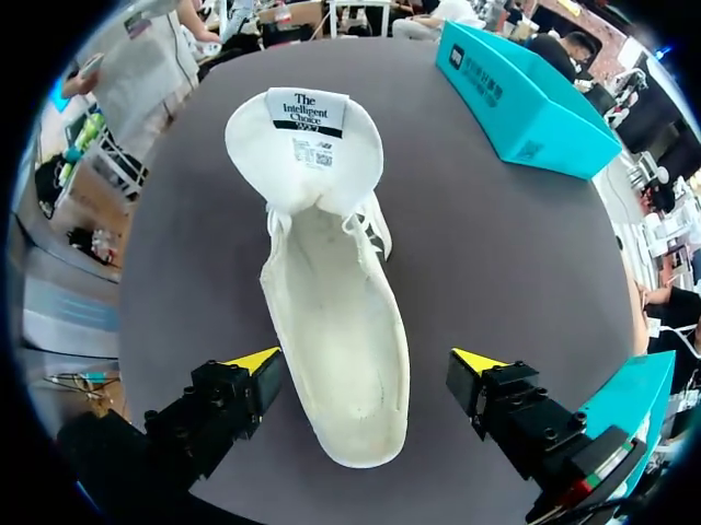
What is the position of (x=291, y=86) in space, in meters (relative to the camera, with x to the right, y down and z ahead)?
(-0.145, -0.356, 0.328)

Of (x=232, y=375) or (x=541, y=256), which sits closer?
(x=232, y=375)

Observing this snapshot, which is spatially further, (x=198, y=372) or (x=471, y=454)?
(x=471, y=454)

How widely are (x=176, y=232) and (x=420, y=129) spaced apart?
1.261 feet

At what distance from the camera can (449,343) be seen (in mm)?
216

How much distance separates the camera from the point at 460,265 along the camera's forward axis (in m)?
0.240

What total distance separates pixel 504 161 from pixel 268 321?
39.5 centimetres

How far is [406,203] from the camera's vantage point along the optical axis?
0.845ft

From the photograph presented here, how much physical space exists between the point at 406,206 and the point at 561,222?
26.7 centimetres

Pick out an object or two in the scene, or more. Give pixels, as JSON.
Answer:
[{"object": "printed label", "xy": [307, 113]}, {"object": "shoe tongue", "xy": [320, 179]}]

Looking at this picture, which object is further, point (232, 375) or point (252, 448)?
point (252, 448)

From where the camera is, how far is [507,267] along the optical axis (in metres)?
0.241

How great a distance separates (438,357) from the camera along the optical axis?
212mm

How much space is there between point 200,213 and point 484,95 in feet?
1.565

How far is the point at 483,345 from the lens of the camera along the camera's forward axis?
0.216 m

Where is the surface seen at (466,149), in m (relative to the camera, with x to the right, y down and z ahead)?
(0.150, -0.181, 0.291)

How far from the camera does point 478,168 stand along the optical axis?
28.1 cm

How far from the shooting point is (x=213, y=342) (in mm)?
204
